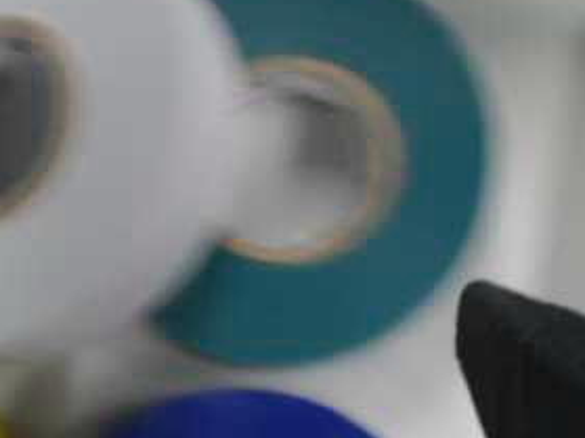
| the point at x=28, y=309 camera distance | 20.6cm |
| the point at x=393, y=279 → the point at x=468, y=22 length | 5.5cm |
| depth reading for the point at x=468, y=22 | 25.4cm |
